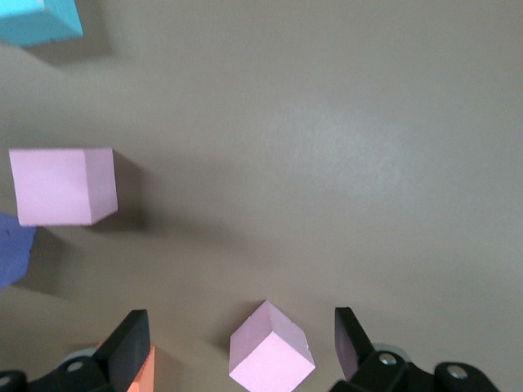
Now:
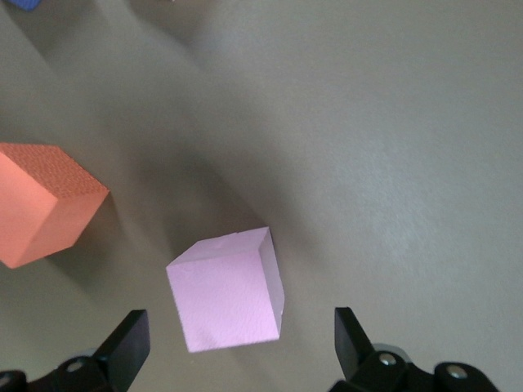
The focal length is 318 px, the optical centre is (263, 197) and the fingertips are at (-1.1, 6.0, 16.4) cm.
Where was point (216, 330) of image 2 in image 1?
[280, 386]
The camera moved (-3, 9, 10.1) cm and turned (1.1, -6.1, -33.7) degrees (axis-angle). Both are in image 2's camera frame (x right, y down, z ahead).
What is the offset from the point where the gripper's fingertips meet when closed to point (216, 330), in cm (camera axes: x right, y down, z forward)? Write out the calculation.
In image 1: (280, 386)
Lens distortion: small
Without the rotation = (280, 386) rotated by (-1.1, 6.1, 33.7) degrees = (202, 380)
Disparity in y = 380 - 330 = 50 px
Pixels from centre = 380 - 197 = 183 px
Depth = (focal length · move down - pixels from centre · move ahead) / disparity = (318 · 9 - 183 · 10.1) / 50 = (2862 - 1848.3) / 50 = 1013.7 / 50 = 20.3 cm
Right of the camera = (x - centre x) · depth / focal length = (216 - 263) · 20.3 / 318 = -3.0 cm
Down from the camera = (y - centre y) · depth / focal length = (330 - 197) · 20.3 / 318 = 8.5 cm
Offset = (right, down, depth) - fingertips = (-3.0, 8.5, 20.3) - (-1.1, 6.0, 16.4) = (-1.9, 2.5, 3.9) cm
Would the fingertips close on that exact spot? no
